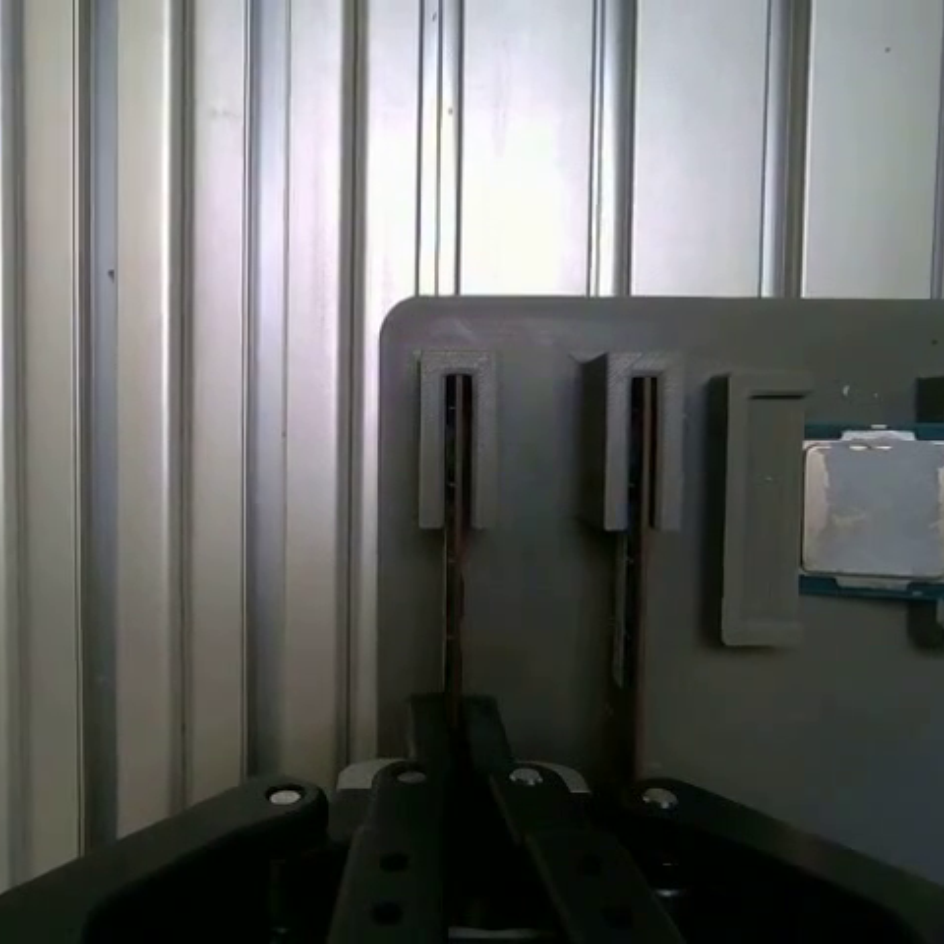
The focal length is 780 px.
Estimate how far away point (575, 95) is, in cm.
17.4
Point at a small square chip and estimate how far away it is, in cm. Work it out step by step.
Pixel: (891, 490)
Opposite edges: (886, 596), (893, 427)
Size in pixels = √((893 - 886)² + (596 - 427)²) = 169 px
Real size ≈ 3.6 cm
Depth = focal length × real size / size in pixels = 780 × 3.6 / 169 = 16.6 cm
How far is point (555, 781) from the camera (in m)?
0.113
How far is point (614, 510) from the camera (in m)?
0.155
